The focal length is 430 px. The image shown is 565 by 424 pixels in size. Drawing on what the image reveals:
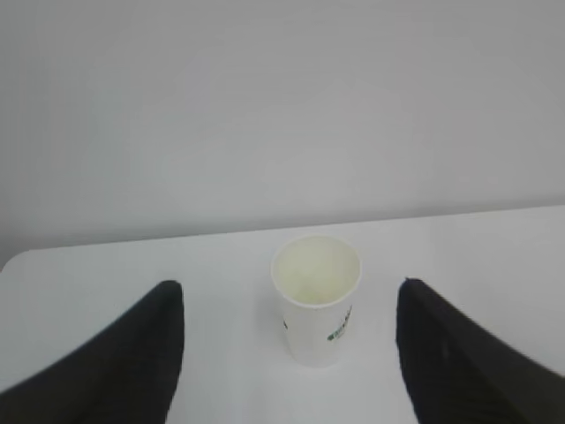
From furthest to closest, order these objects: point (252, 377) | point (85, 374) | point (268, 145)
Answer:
1. point (268, 145)
2. point (252, 377)
3. point (85, 374)

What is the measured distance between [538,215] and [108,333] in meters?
0.661

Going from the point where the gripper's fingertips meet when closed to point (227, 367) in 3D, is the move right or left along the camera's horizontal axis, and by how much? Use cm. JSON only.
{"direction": "left", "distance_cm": 5.9}

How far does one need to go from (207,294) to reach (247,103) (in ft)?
0.761

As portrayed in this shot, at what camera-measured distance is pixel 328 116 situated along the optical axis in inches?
20.73

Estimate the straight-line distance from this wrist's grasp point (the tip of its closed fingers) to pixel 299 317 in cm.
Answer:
26.8

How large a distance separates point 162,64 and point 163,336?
415 mm

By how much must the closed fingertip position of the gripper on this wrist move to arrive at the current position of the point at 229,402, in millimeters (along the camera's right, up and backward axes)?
(-54, -165, -300)

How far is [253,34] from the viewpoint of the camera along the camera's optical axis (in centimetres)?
45.2

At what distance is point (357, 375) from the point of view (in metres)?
0.439

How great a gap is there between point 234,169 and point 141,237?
183mm

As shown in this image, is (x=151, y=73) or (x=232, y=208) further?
(x=232, y=208)

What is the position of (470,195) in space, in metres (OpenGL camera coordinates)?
(0.275, 0.003, -0.639)

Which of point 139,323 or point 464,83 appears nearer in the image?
point 139,323

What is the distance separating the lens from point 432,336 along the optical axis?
9.5 centimetres

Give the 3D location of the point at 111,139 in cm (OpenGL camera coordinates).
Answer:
(-20.4, 7.0, -52.1)

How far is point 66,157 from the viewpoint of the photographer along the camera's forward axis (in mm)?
534

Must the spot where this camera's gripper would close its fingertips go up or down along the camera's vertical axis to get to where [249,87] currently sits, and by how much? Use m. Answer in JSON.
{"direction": "up", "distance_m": 0.157}

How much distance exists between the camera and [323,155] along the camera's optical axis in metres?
0.567

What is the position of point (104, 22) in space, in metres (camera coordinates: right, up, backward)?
(-0.176, 0.173, -0.433)

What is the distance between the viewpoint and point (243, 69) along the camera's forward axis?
47.6 cm

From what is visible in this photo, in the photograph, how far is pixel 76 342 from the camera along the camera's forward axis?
47.5 cm

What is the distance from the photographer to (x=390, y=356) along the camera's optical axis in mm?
454

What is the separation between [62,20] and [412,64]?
0.368 metres

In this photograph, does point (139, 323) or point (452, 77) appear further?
point (452, 77)

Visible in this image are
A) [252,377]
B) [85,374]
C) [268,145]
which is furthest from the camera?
[268,145]

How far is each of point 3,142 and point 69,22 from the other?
0.179 meters
